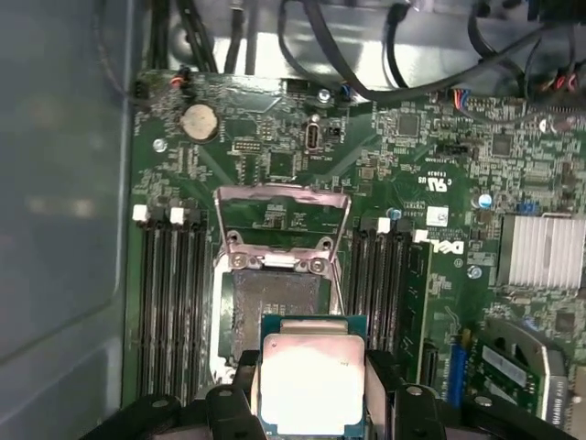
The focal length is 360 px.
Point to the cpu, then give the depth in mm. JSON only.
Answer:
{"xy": [313, 379], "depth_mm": 150}

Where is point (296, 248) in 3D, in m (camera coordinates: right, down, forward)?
(0.003, 0.014, 0.219)

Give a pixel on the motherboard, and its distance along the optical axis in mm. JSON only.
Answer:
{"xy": [431, 137], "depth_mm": 220}

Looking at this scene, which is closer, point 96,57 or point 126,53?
point 96,57

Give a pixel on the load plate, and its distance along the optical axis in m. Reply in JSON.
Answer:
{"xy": [282, 206], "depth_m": 0.220}

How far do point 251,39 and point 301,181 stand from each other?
0.096m

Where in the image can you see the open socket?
(275, 307)

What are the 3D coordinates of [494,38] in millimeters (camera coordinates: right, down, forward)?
(131, -120, 231)

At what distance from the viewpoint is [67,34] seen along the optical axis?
0.151 meters

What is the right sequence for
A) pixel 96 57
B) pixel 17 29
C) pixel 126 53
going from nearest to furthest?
pixel 17 29 < pixel 96 57 < pixel 126 53

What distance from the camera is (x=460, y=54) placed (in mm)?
230

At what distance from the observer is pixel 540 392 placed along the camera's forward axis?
0.157m

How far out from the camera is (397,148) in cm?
22.0

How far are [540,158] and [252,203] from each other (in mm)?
180

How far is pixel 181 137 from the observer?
0.710ft

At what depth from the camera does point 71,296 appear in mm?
168

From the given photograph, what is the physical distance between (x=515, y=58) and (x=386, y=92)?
0.275 feet

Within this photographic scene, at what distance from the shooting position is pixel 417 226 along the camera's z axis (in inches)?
8.74

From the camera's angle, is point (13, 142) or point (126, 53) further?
point (126, 53)

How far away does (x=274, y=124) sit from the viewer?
0.713 ft

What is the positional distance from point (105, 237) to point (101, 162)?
41 mm
